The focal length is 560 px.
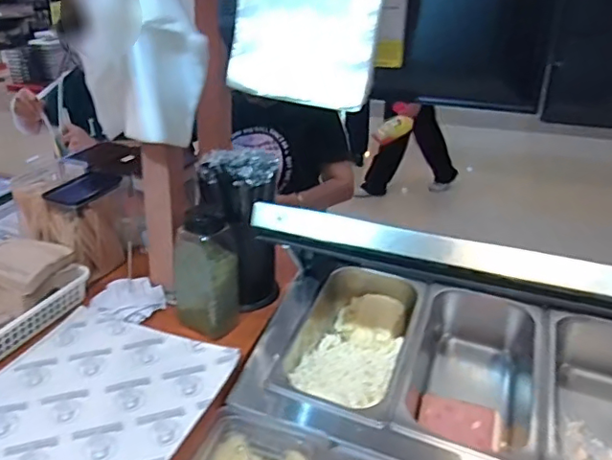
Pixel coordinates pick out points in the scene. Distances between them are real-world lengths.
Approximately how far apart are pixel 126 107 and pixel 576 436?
80.3 centimetres

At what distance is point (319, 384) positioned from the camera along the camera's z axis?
899 mm

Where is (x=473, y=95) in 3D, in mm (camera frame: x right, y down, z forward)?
(216, -180, 773)

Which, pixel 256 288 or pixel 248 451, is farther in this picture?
pixel 256 288

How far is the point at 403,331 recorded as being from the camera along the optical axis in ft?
3.226

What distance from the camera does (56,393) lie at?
76.4 cm

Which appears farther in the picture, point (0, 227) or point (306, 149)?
point (306, 149)

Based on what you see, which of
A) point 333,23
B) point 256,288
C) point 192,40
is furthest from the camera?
point 256,288

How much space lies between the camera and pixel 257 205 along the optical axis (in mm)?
725

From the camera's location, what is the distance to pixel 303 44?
0.691 m

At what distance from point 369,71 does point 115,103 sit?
387mm

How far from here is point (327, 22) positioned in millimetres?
678

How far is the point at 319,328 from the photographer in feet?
3.327

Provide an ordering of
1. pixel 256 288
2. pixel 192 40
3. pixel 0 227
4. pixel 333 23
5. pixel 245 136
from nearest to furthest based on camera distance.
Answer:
pixel 333 23
pixel 192 40
pixel 256 288
pixel 0 227
pixel 245 136

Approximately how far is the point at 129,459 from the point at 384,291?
20.93 inches

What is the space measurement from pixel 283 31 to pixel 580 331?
674 mm

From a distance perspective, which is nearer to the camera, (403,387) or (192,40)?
(192,40)

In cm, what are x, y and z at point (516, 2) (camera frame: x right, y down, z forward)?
(24.8, -27.4, 70.0)

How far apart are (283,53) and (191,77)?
0.619 feet

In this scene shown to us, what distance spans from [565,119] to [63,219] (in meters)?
0.783

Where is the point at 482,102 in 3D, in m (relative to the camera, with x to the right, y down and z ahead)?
(0.225, -0.170, 0.769)

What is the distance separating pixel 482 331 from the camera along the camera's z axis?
103.9 cm

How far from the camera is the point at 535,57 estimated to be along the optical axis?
0.730 metres
